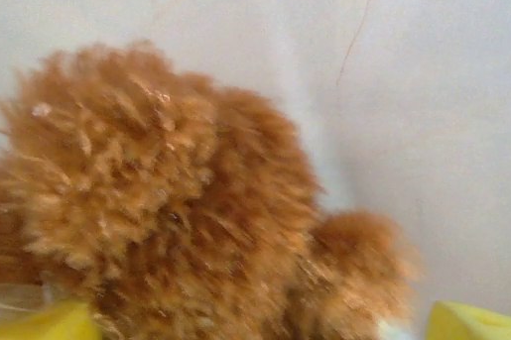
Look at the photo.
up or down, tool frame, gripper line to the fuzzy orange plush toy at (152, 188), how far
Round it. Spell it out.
Three centimetres up.
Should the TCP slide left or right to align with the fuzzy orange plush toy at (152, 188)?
Left.
